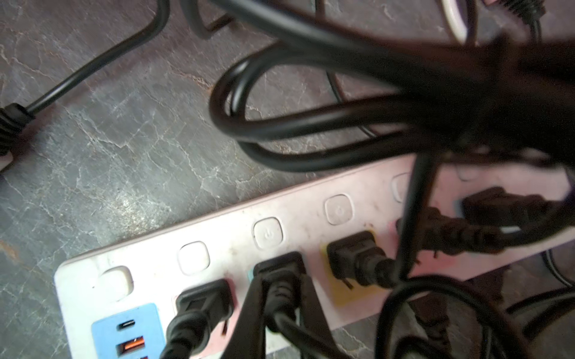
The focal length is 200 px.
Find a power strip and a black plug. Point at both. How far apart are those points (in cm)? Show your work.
Power strip: pixel (138, 272), depth ~ 10.8 cm
Black plug: pixel (360, 262), depth ~ 9.3 cm
Gap across the image ~ 11.3 cm
Depth gap = 10.8 - 9.3 = 1.5 cm
Total distance = sqrt(gap across the image**2 + depth gap**2) = sqrt(11.3**2 + 1.5**2) = 11.4 cm
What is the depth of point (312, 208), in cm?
11.6
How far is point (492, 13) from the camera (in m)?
0.16
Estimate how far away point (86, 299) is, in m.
0.11
